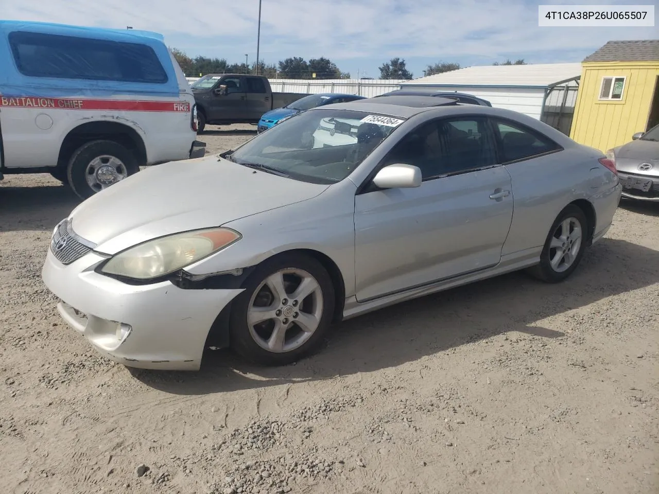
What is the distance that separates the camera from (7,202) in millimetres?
6930

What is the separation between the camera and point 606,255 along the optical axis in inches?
227

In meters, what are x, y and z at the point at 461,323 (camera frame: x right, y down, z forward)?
(0.96, 0.56, 3.95)

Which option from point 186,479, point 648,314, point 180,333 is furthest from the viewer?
point 648,314

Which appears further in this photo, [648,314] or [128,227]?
[648,314]

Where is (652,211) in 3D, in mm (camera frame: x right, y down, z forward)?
(4939, -547, 8242)

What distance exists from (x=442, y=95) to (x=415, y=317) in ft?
18.4

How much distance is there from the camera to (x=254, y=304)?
10.00 ft

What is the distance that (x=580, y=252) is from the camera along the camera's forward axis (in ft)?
16.2

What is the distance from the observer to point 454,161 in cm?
394

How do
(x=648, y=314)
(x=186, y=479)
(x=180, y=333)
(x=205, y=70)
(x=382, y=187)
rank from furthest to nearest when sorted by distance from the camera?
(x=205, y=70)
(x=648, y=314)
(x=382, y=187)
(x=180, y=333)
(x=186, y=479)

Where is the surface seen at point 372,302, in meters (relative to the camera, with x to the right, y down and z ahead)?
(0.28, 0.36, 3.51)

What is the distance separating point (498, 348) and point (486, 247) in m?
0.83

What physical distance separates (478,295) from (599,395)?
1.53 metres

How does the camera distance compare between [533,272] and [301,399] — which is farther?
[533,272]

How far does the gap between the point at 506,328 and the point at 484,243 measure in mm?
636

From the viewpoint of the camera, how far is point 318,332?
3.28 metres

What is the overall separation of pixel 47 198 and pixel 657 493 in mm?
7300

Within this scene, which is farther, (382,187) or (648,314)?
(648,314)

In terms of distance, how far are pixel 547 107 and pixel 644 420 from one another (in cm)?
1490

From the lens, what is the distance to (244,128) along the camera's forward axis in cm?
2098

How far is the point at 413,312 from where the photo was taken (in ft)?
13.4

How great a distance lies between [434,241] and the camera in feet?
12.1
